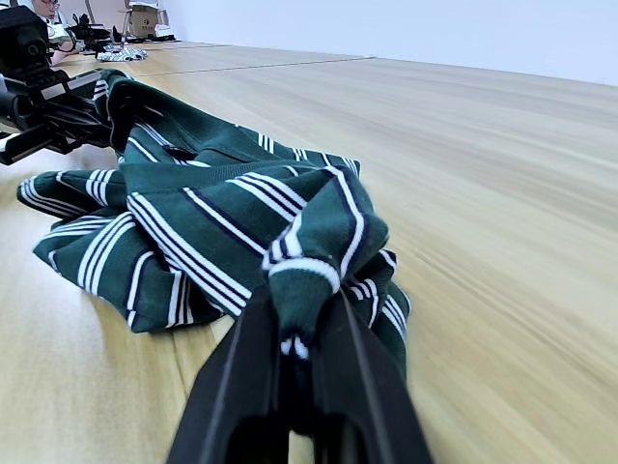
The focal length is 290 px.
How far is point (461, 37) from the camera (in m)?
0.64
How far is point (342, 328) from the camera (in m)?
0.07
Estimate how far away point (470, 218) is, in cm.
20.0
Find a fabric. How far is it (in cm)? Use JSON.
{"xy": [210, 212], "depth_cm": 12.0}
